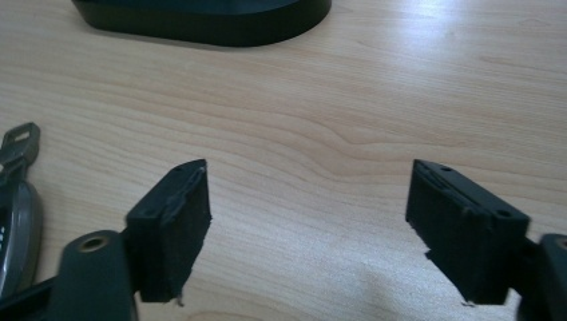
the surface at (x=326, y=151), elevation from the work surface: 0.0 inches
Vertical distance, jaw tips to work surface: 1.9 inches
